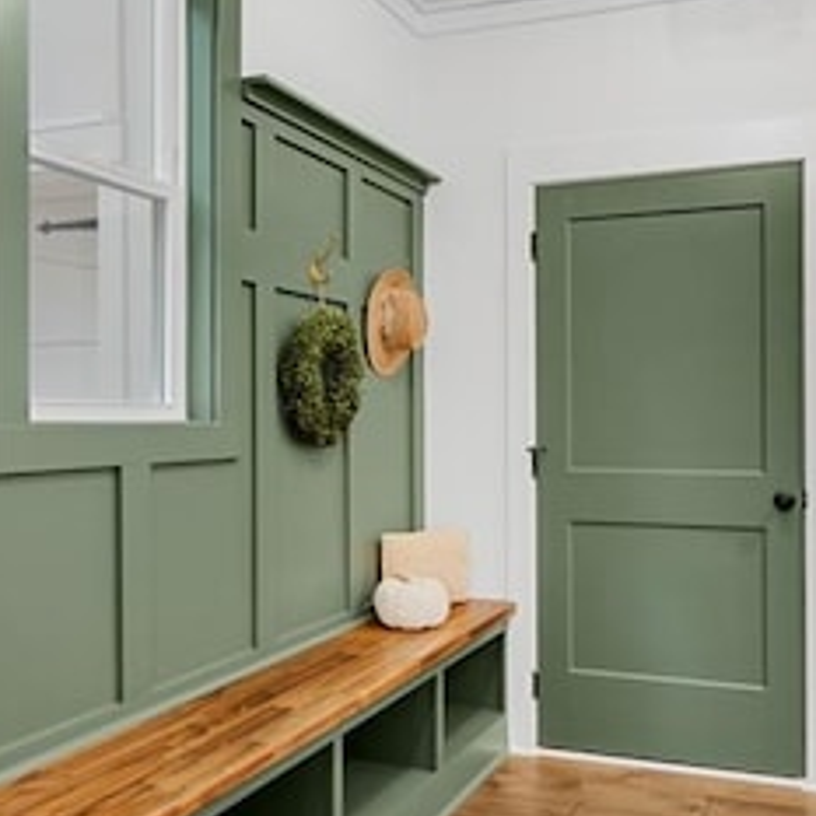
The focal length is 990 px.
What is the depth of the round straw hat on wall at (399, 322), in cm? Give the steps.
Opposite edges: (393, 267), (393, 376)
Physical size ≈ 35.9 cm
Apparent size = 376 - 267 = 109 px
Distance = focal length × physical size / apparent size = 990 × 35.9 / 109 = 326.1 cm
